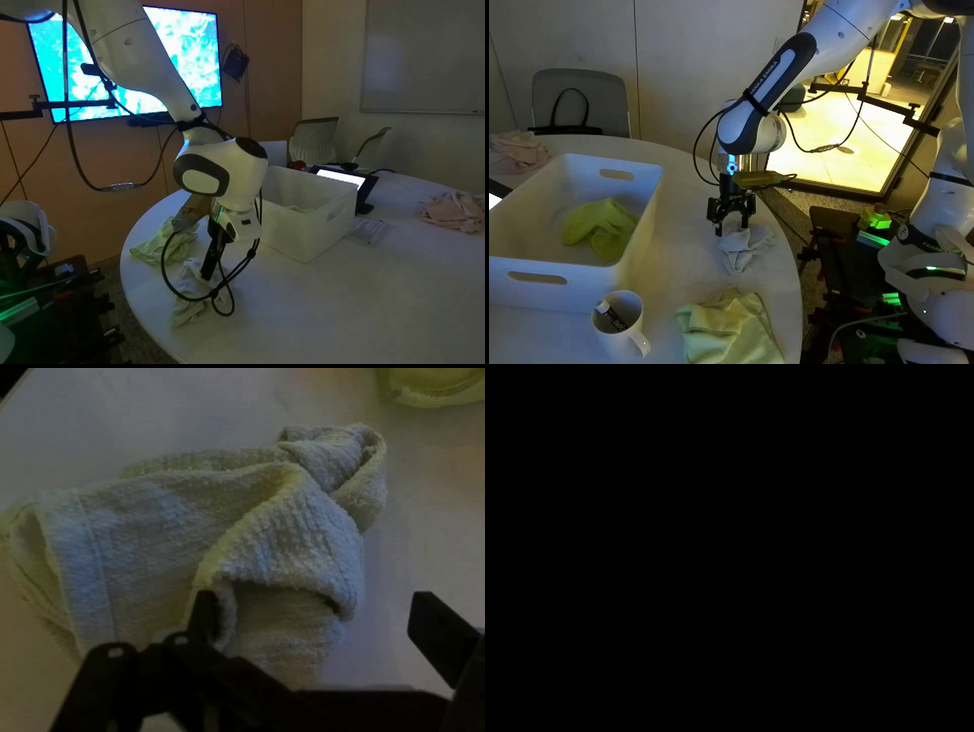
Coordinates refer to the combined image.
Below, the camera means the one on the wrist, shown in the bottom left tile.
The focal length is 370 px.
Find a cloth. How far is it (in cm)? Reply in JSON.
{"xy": [146, 544], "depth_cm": 15.7}
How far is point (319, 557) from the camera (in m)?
0.155
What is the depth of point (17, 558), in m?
0.173
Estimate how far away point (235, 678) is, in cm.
9.0
